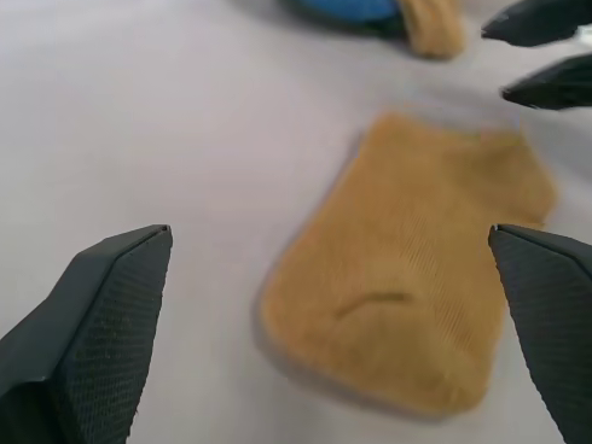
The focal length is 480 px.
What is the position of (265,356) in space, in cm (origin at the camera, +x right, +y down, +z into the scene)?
(-0.9, 4.1, 14.5)

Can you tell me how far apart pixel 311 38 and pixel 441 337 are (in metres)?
0.24

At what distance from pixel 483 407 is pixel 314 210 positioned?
0.312 feet

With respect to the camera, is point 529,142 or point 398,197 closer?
point 398,197

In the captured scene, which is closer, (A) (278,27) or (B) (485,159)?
(B) (485,159)

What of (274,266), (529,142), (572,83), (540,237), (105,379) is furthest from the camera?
(529,142)

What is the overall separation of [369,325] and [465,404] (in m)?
0.04

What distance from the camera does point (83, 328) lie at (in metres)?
0.06

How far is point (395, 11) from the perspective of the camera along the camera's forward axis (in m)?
0.31

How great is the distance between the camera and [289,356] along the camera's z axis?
0.479ft

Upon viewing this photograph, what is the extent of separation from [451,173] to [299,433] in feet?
0.48

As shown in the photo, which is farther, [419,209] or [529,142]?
[529,142]

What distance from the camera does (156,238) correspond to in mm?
94

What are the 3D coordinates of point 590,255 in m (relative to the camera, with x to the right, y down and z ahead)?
(0.047, 0.005, 0.076)

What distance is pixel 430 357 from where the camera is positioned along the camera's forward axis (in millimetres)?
152

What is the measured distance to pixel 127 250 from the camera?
0.08 metres

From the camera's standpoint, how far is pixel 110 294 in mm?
70

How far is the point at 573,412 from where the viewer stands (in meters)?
0.07

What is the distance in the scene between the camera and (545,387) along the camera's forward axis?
8.3 centimetres

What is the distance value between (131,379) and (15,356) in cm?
2.3

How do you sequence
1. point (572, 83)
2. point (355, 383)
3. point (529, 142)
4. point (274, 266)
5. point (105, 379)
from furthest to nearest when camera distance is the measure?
1. point (529, 142)
2. point (572, 83)
3. point (274, 266)
4. point (355, 383)
5. point (105, 379)

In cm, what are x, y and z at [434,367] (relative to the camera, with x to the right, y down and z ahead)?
(4.3, 4.5, 15.0)

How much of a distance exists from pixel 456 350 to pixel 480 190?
9.4cm
